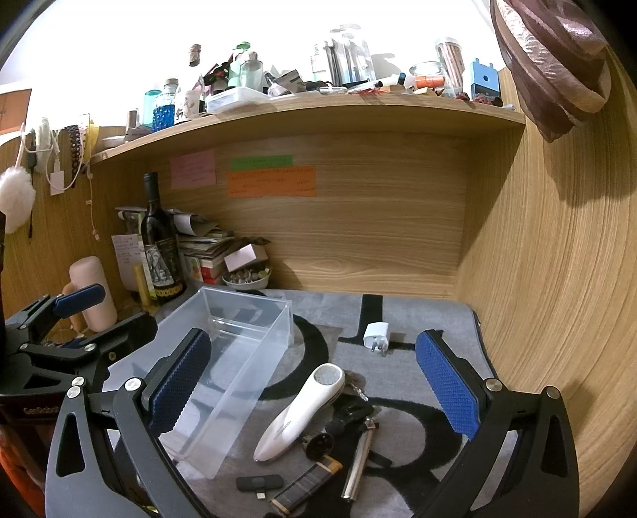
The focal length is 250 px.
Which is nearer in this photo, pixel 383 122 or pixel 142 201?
pixel 383 122

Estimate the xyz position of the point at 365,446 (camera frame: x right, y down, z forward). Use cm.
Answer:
(5.3, 18.3, 19.4)

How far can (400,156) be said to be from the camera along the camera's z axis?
1.413ft

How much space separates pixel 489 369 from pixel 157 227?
2.015ft

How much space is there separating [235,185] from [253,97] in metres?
0.30

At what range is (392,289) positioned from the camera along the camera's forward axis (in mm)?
537

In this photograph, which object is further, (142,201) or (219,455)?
(142,201)

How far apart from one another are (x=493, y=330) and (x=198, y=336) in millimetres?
389

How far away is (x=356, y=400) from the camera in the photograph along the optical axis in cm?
27.0

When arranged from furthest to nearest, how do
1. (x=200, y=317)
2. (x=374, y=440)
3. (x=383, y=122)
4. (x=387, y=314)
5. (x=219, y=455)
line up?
(x=387, y=314) → (x=200, y=317) → (x=383, y=122) → (x=374, y=440) → (x=219, y=455)

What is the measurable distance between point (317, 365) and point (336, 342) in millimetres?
57

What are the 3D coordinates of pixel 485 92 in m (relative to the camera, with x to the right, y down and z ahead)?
(0.252, -0.251, 0.222)

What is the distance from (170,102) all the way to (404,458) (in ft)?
2.00

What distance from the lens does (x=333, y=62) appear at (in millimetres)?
347

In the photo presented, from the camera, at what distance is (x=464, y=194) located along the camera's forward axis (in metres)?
0.42

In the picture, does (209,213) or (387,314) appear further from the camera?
(209,213)

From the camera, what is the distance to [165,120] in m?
0.31

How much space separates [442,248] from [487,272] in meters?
0.15

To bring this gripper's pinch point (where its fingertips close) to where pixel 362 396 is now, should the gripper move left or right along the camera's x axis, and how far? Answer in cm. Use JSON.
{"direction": "right", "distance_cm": 6.2}

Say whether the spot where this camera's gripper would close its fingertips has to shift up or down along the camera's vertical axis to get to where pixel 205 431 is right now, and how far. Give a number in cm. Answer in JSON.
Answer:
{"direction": "down", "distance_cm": 10.1}

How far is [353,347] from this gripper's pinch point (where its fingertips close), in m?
0.26

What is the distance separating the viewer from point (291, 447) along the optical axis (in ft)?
0.68

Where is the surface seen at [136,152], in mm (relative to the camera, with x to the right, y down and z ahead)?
(-336, -216, 344)

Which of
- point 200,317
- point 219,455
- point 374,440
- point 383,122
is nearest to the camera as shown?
point 219,455

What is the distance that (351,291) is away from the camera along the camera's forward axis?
0.56 metres

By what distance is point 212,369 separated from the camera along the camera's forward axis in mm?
313

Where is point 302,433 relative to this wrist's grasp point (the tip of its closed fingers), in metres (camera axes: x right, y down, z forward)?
(-0.012, 0.150, 0.097)
